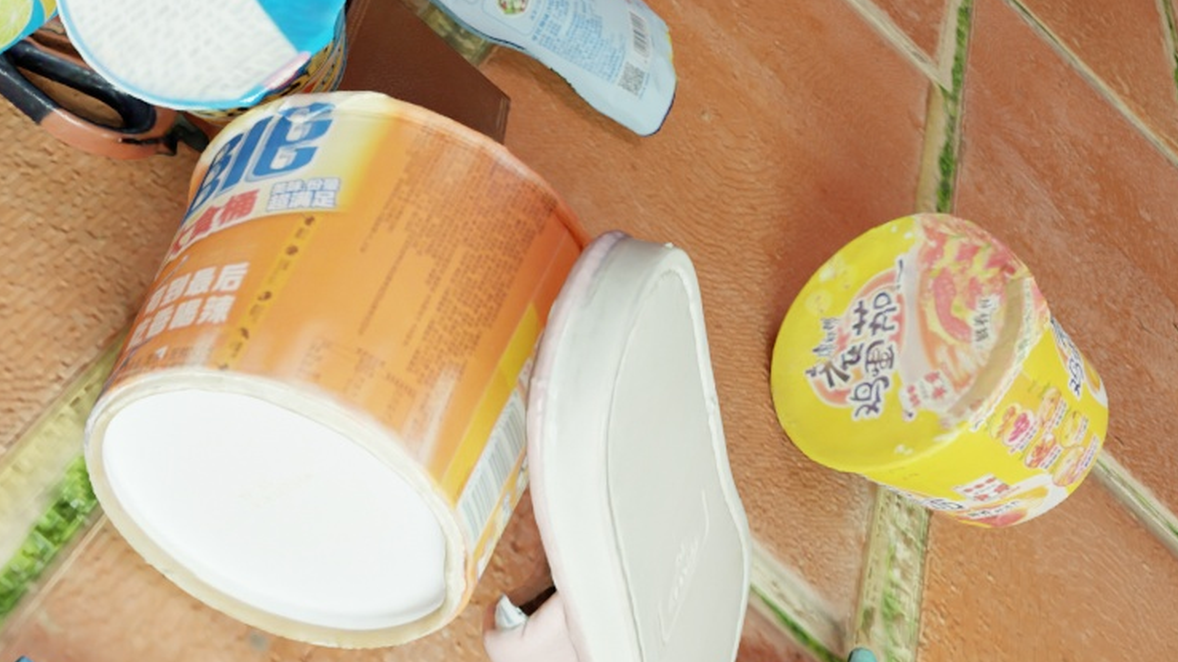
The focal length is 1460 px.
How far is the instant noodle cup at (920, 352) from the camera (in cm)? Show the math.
Endpoints: (771, 390), (1107, 392)
True size ≈ 16.7 cm
Size in the image = √((1107 - 771)² + (392 - 390)²) = 336 px
Depth = focal length · true size / size in the image = 1460 · 16.7 / 336 = 72.6 cm
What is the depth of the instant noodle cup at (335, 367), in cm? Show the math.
Endpoints: (447, 118), (237, 617)
True size ≈ 16.8 cm
Size in the image = √((447 - 237)² + (617 - 118)²) = 541 px
Depth = focal length · true size / size in the image = 1460 · 16.8 / 541 = 45.3 cm
